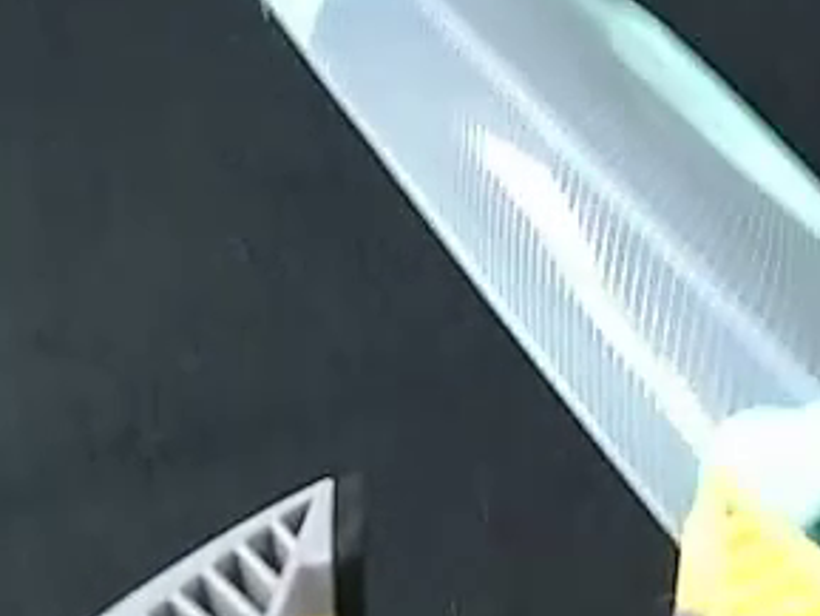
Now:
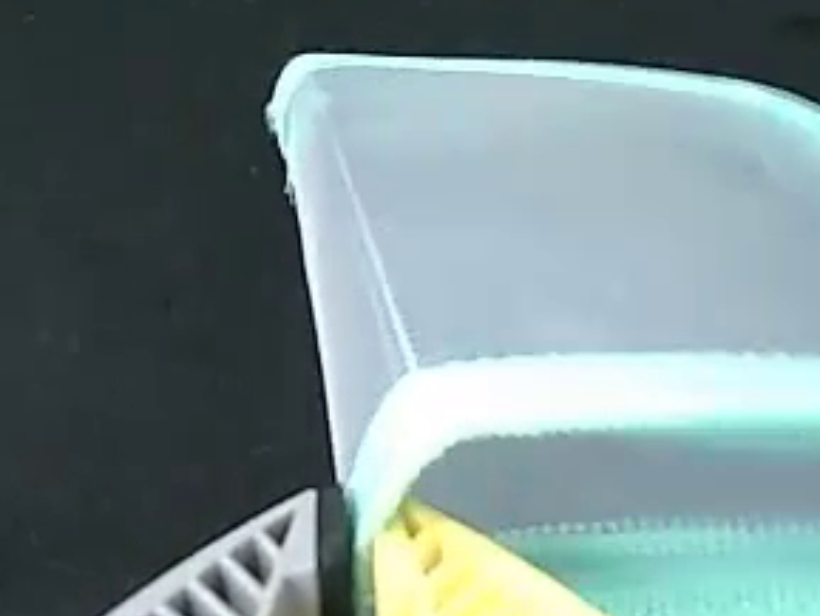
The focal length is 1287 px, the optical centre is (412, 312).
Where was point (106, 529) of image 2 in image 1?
[248, 467]
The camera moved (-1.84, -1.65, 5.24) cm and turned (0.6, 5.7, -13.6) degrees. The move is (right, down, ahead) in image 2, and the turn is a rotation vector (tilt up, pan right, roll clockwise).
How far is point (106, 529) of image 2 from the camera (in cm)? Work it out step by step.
Match in image 1: (248, 467)
Lens distortion: small
With the camera's turn undone = (248, 467) rotated by (-0.6, -5.7, 13.6) degrees = (82, 425)
Disparity in y = 425 - 529 = -104 px
Pixels from centre = 425 - 312 = 113 px
Depth = (focal length * move down - pixels from centre * move ahead) / disparity = (1287 * (-1.65) - 113 * 5.24) / (-104) = (-2123.55 - 592.12) / (-104) = -2715.67 / (-104) = 26.1 cm
